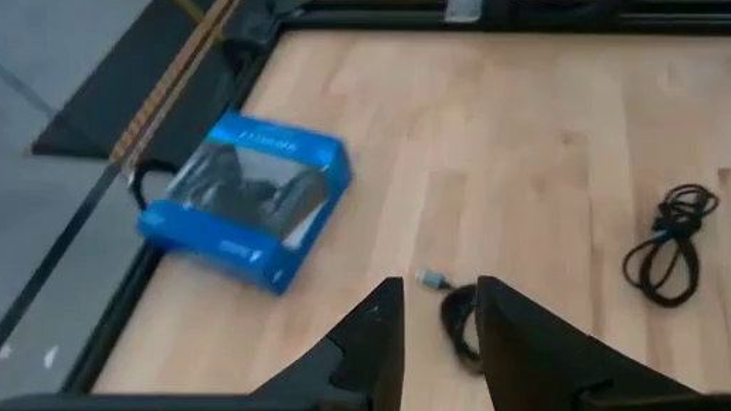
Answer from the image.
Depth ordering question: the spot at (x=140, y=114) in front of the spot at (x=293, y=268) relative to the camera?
No
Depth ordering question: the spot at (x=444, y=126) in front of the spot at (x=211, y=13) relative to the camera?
Yes
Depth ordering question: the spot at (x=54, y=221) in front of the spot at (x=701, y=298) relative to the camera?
No
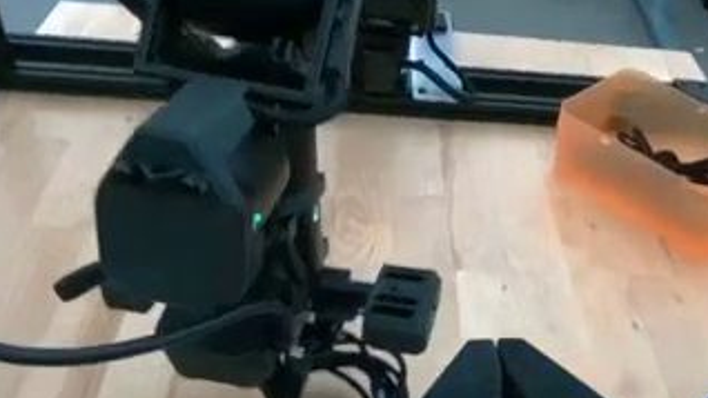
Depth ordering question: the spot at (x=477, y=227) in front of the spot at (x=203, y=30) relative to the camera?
No
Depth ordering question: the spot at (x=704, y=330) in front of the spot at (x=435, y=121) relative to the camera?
Yes
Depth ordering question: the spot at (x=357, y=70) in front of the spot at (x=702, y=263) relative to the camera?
No
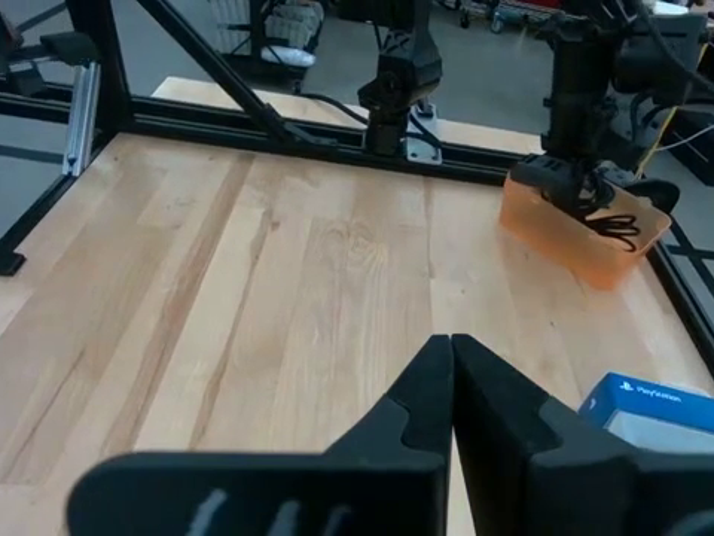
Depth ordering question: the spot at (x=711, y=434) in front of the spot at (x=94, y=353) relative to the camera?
Yes
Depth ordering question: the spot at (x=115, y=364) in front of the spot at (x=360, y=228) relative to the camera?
Yes
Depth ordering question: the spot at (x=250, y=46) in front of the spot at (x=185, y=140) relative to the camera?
No
